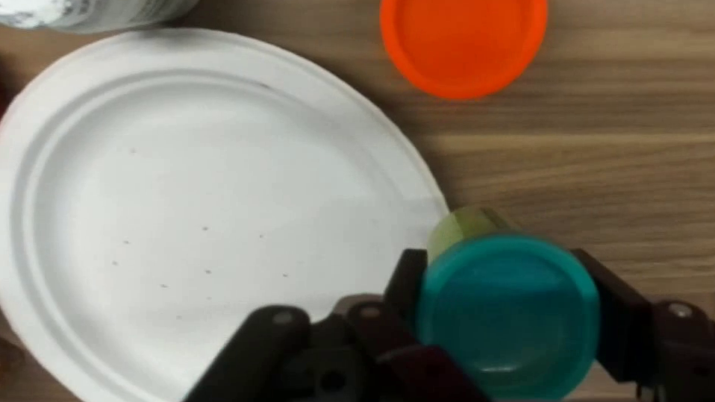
* **the spot at pixel column 486, row 71 distance from lens:** 6.9 inches
* **measured distance the spot at pixel column 251, row 265 to the orange lid at column 465, row 13:** 6.3 inches
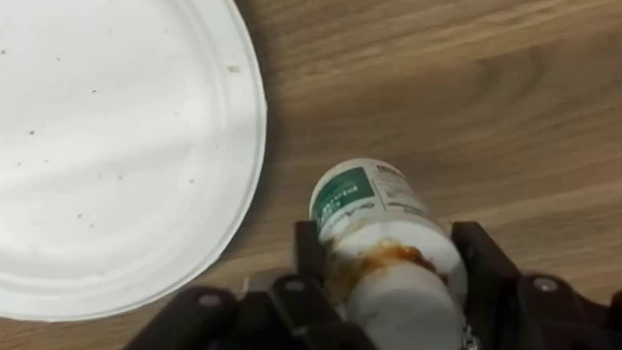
* **the white bottle at column 371, row 203 distance from lens:** 6.6 inches
* **measured distance the white bottle at column 371, row 203 to the spot at pixel column 119, row 127:** 6.1 inches
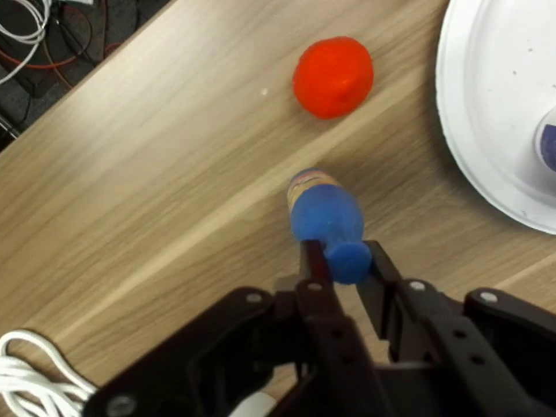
* **the spot at pixel column 507, row 120 distance from lens:** 10.6 inches
* **measured distance the white plate at column 500, row 104 to the spot at pixel column 235, row 119:** 6.5 inches
